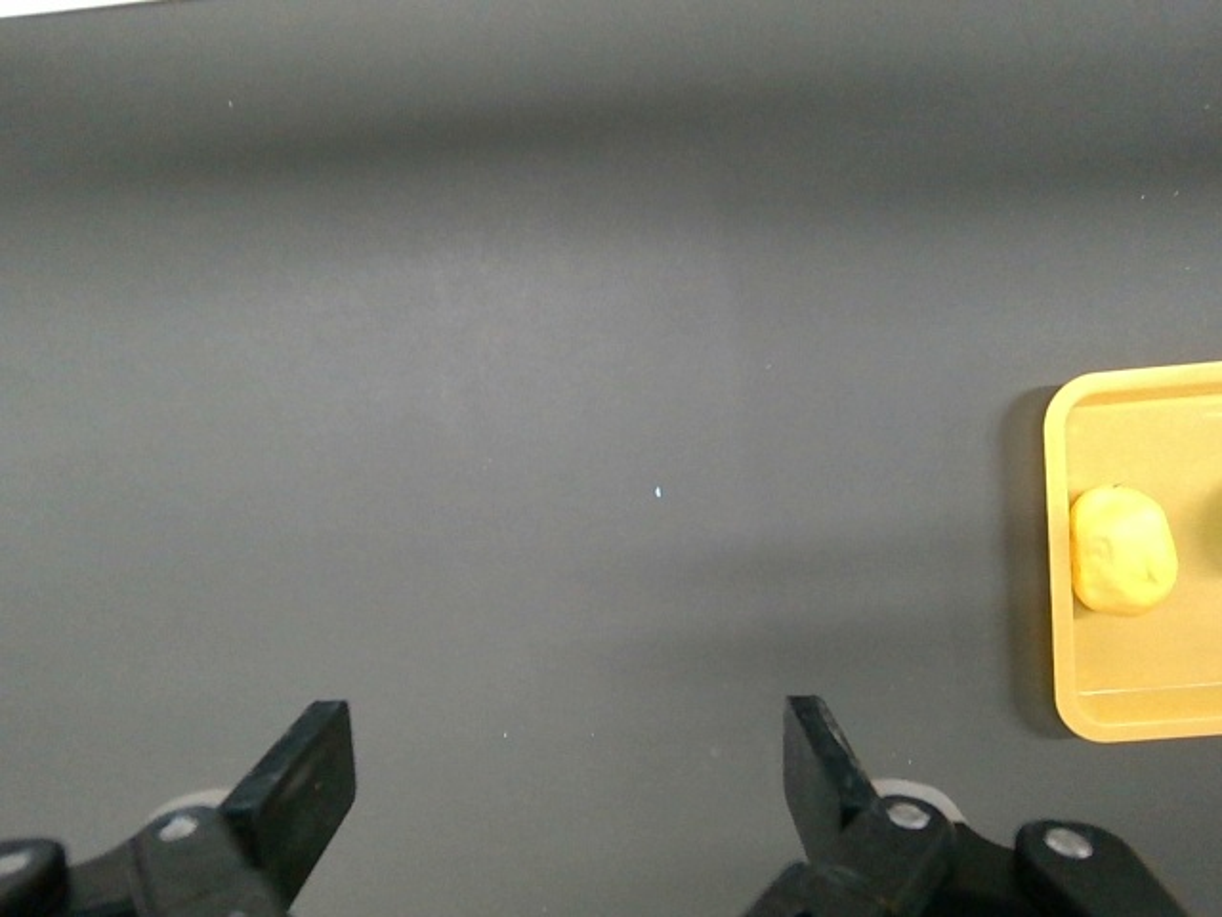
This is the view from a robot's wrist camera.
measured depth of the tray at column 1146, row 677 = 0.545 m
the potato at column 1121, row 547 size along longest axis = 0.087 m
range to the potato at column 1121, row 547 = 0.488 m
